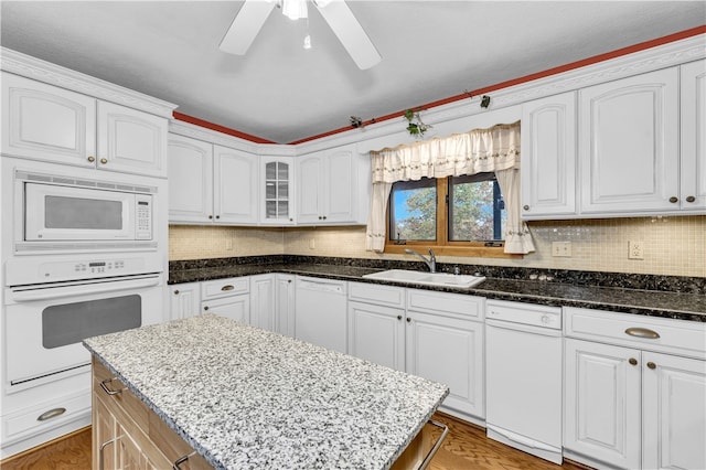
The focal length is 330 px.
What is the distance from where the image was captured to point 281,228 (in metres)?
4.12

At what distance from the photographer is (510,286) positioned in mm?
2133

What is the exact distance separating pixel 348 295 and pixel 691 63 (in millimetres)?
2445

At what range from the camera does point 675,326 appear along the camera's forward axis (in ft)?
4.76

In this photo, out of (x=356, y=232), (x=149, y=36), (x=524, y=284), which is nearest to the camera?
(x=149, y=36)

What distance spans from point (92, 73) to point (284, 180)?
1.72 m

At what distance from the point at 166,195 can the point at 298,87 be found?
129 cm

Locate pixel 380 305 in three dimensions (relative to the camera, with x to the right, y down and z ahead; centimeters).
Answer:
(20, 53, 247)

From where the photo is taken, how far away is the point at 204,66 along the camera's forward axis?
2.16 metres

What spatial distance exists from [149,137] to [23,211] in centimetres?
86

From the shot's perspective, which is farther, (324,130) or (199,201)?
(324,130)

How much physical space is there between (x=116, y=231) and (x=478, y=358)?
2.47 meters

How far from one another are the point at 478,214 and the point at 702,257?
1.30 meters

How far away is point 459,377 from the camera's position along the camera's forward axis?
2096 mm

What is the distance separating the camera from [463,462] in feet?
5.93

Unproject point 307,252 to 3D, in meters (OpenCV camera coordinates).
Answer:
(-0.54, 0.20, 3.86)

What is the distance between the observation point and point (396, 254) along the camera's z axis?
312 cm

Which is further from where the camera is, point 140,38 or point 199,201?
point 199,201

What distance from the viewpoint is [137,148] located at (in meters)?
2.27

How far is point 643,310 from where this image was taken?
1.52 m

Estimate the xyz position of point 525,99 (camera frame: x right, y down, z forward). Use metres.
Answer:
(1.13, -0.88, 2.13)

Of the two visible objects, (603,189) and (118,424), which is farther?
(603,189)

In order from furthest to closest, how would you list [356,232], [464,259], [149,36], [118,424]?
[356,232] → [464,259] → [149,36] → [118,424]
